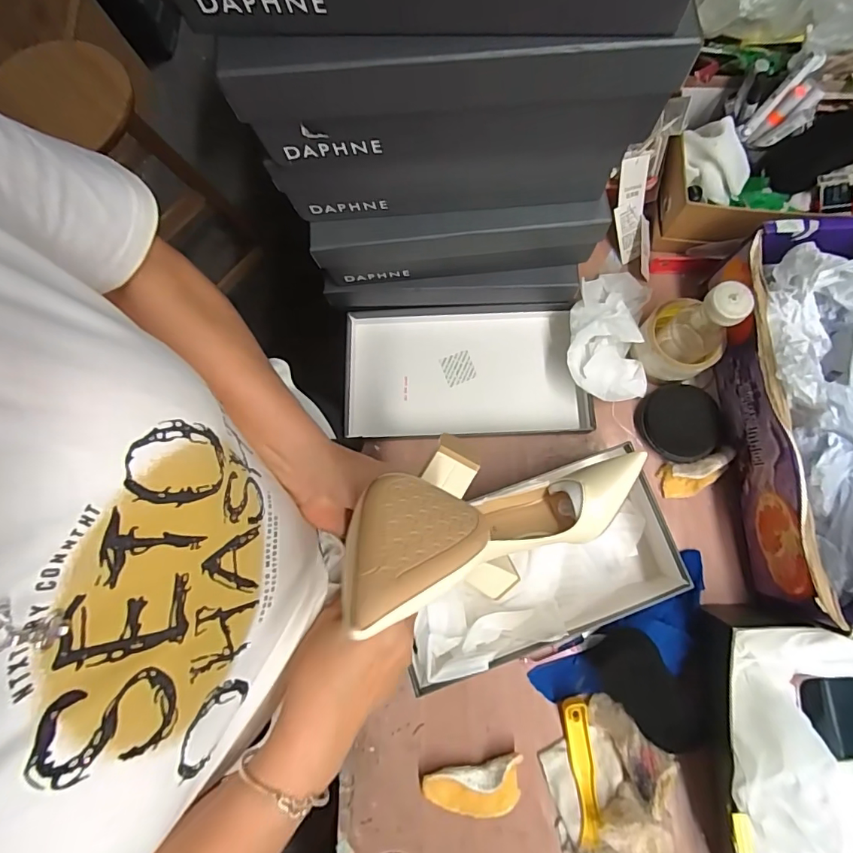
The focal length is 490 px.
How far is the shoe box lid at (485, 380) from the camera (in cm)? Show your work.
Edges: (346, 409), (592, 403)
Actual span ≈ 31.4 cm
Span in the image = sqrt((592 - 346)^2 + (409 - 403)^2) = 246 px
Distance = focal length * actual span / span in the image = 490 * 31.4 / 246 = 62.5 cm
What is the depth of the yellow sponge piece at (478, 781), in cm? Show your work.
Edges: (420, 783), (523, 759)
Actual span ≈ 11.1 cm
Span in the image = sqrt((523 - 420)^2 + (783 - 759)^2) = 106 px
Distance = focal length * actual span / span in the image = 490 * 11.1 / 106 = 51.3 cm
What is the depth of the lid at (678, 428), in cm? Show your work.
Edges: (634, 424), (723, 424)
Actual span ≈ 10.9 cm
Span in the image = 723 - 634 = 89 px
Distance = focal length * actual span / span in the image = 490 * 10.9 / 89 = 60.0 cm
